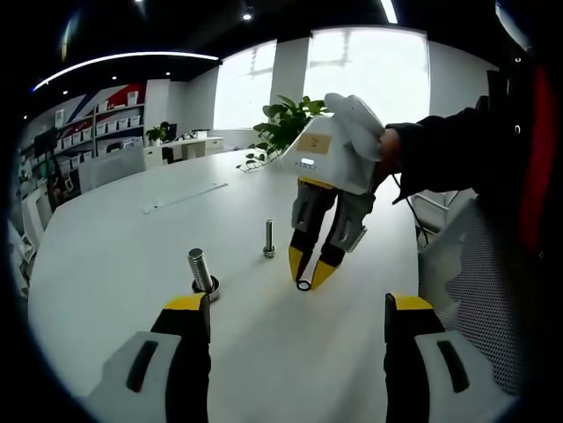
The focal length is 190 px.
Looking at this photo, is the spot at pixel 449,200 or the spot at pixel 202,161 farther from where the picture was taken?
Answer:
The spot at pixel 449,200
Would you say the spot at pixel 303,367 is behind the spot at pixel 167,256, depth-wise, from the camera's view? Write 1 for yes and 0 for no.
Answer:
0
what depth is the spot at pixel 318,174 at
I need it in mm.
Answer:
126 millimeters
Find the distance between the spot at pixel 381,270 and the spot at pixel 167,256. I need it in mm.
Answer:
350 millimeters
Distance of the spot at pixel 447,272 from the lens in mm?
Answer:
210 millimeters
What's the camera's distance to the spot at pixel 381,270 in mm?
Answer:
269 millimeters
How far off is the spot at pixel 449,200 from the spot at pixel 202,161 in mm?
Answer:
1826 millimeters
